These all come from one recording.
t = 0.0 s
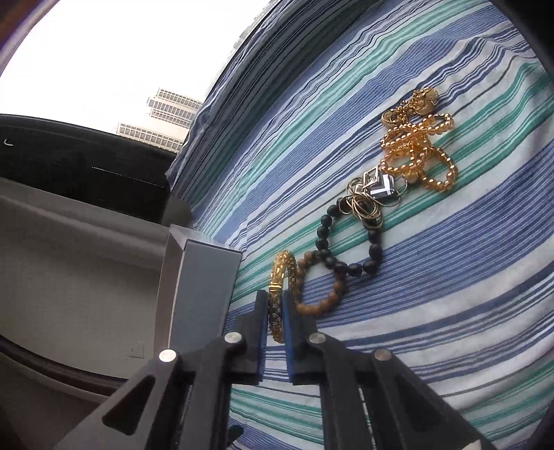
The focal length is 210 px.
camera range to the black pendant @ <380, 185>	16.4 cm
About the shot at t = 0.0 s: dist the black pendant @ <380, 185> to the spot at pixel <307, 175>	11.9 cm
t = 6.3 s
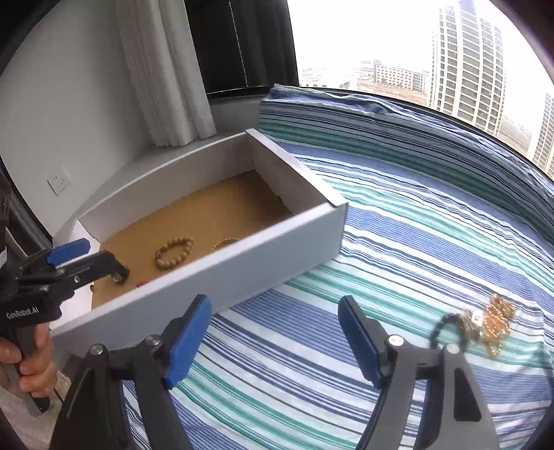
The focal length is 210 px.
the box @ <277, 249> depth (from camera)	23.2 cm
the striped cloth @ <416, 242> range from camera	29.7 cm
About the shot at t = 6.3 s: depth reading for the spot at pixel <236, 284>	24.3 cm
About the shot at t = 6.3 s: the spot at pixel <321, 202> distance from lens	25.6 cm
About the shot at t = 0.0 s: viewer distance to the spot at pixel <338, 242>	20.1 cm
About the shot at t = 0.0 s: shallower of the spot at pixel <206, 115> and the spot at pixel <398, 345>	The spot at pixel <398, 345>
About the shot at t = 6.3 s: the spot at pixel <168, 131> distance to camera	67.7 cm
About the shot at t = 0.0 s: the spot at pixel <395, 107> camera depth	16.2 cm
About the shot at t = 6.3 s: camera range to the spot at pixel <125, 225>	42.5 cm
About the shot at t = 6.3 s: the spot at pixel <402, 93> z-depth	44.7 cm
